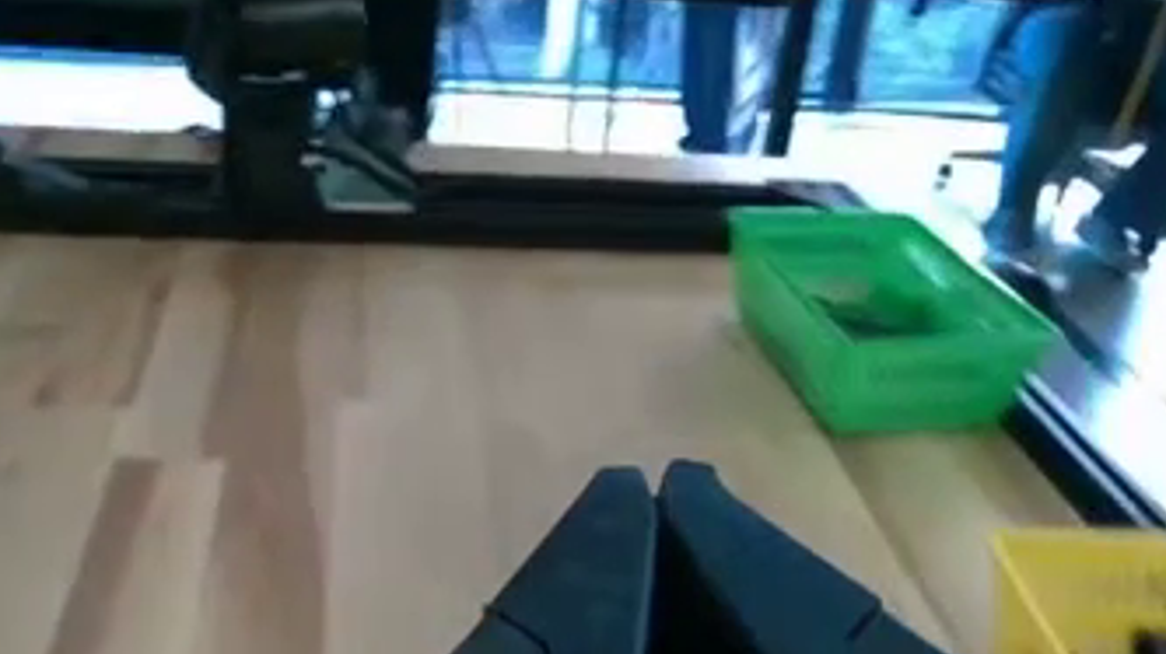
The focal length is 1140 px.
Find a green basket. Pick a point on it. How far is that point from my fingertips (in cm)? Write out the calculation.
Where the fingertips would meet: pixel (666, 514), depth ≈ 10.9 cm
Green basket: pixel (838, 271), depth ≈ 64.3 cm
Ahead = object depth - fingertip depth = 64.3 - 10.9 = 53.4 cm
Right of the fingertips ≈ 14.9 cm
Down from the fingertips ≈ -4.7 cm
Distance = √(ahead² + right² + down²) = √(53.4² + 14.9² + (-4.7)²) = 55.6 cm
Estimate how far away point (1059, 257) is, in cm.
301.6
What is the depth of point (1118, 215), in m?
2.95
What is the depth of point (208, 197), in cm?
66.2
